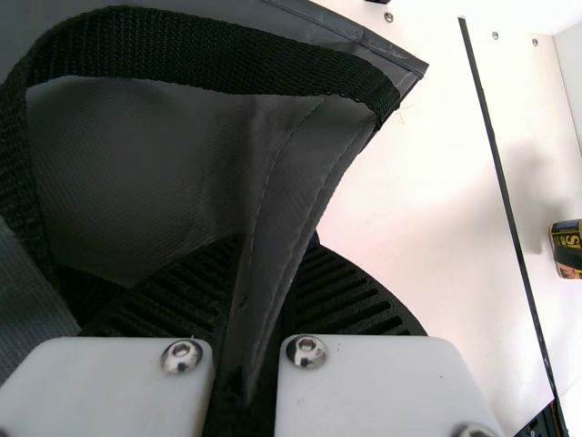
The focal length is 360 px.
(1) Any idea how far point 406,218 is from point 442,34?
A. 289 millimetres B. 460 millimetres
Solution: A.
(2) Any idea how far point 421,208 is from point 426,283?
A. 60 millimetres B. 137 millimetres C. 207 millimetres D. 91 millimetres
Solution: D.
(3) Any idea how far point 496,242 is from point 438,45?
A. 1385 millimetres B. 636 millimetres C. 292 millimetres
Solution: C.
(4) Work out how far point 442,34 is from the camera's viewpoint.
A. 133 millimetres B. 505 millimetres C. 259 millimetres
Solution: B.
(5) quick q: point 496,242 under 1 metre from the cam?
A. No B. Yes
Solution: B.
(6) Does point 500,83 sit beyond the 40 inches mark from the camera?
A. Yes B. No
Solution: B.
